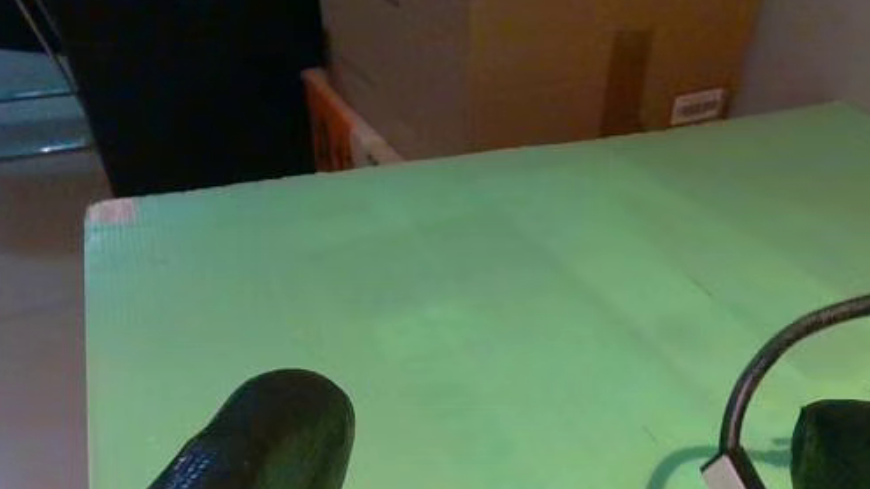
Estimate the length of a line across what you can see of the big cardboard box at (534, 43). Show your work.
Actual size ≈ 43.1 cm
Endpoints: (329, 43), (747, 43)
Size in pixels = 747 - 329 = 418 px
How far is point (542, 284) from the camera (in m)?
0.362
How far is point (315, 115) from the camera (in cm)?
83.9
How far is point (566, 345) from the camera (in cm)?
32.5
